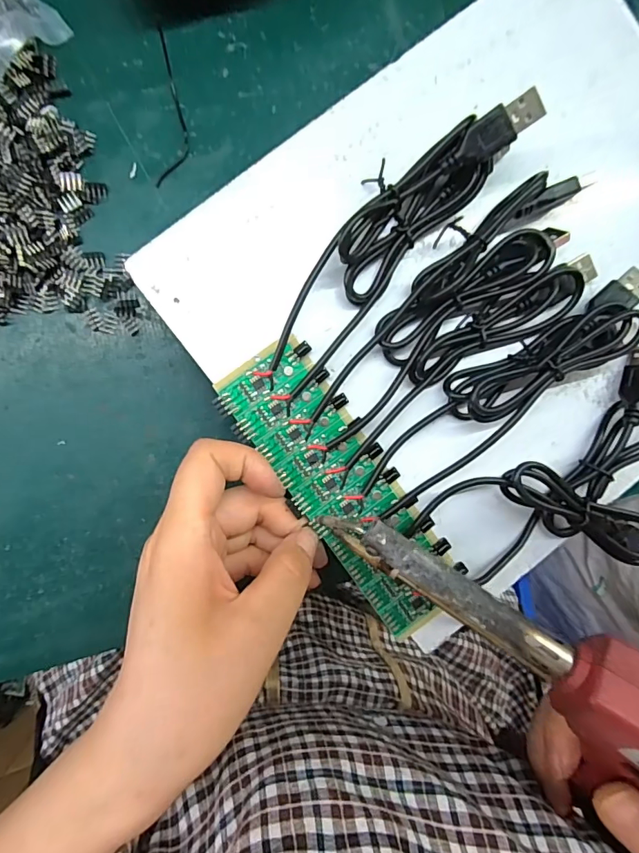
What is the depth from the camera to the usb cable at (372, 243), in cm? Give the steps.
Opposite edges: (532, 87), (270, 374)
Physical size parallel to the image plane ≈ 15.8 cm
Apparent size = sqrt((532 - 270)^2 + (374 - 87)^2) = 389 px
Focal length ≈ 460 px
Depth = focal length * physical size / apparent size = 460 * 15.8 / 389 = 18.7 cm
